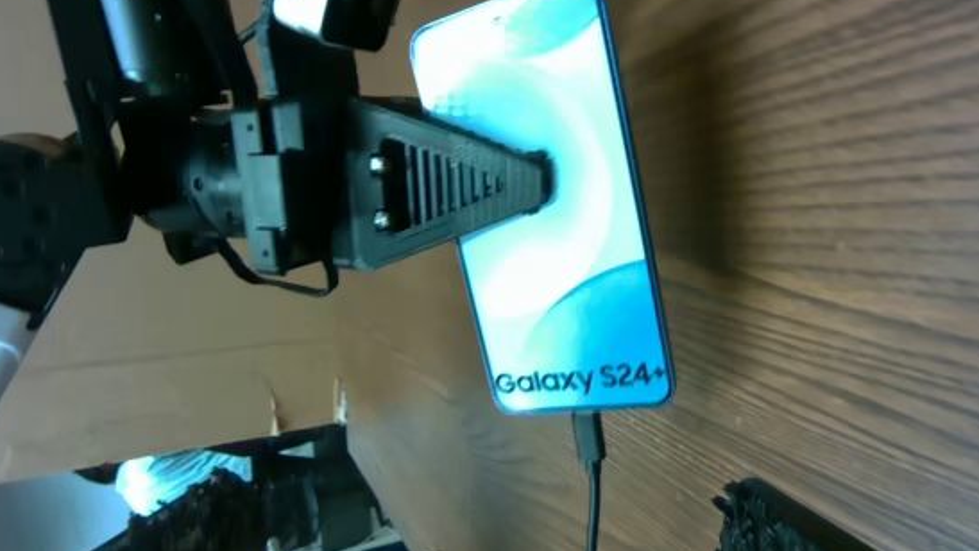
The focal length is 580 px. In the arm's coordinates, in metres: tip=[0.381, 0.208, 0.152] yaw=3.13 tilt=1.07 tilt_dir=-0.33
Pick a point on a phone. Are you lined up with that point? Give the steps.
Phone: pixel (514, 61)
Where the gripper would land if lowered straight down: (968, 369)
Error right in the picture ≈ -0.109 m
Error up in the picture ≈ 0.099 m
Picture right, in the arm's axes = (cos(yaw), sin(yaw)) = (cos(3.13), sin(3.13)) = (-1.000, 0.012)
Picture up, in the arm's axes = (-sin(yaw), cos(yaw)) = (-0.012, -1.000)
Move = error right · picture right + error up · picture up = -0.109 · (-1.000, 0.012) + 0.099 · (-0.012, -1.000) = (0.108, -0.100) m
Target = tip + move = (0.381, 0.208) + (0.108, -0.100) = (0.489, 0.108) m
Length of the move = √(0.108² + (-0.100)²) = 0.147 m
Lined up (within 0.02 m)? 0.147 ≥ 0.02, so no
